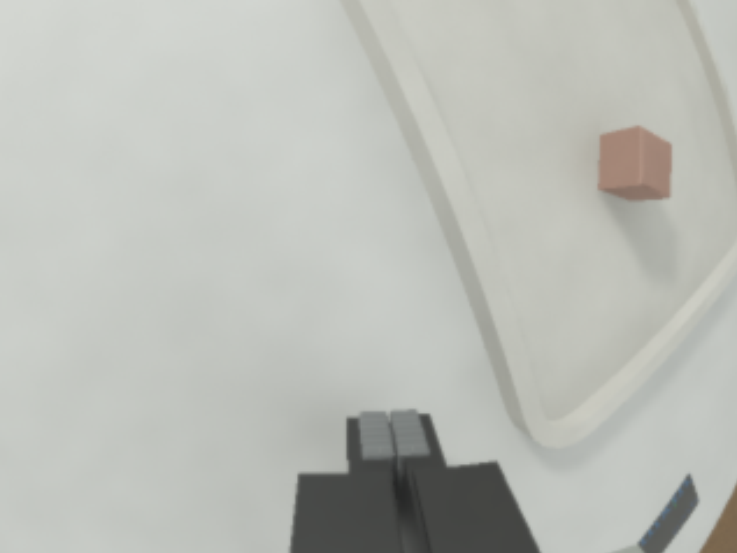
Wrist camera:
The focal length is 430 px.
Query: Is the surface at (375,226) nearer than 9 centimetres to the camera or not? True or false?
Result: false
Query: From where the camera stands, is the card located at (668,521) or the tray located at (528,110) closer?
Result: the tray
Query: If I'm looking through this camera, how far away is the block located at (635,166) in cm?
Result: 13 centimetres
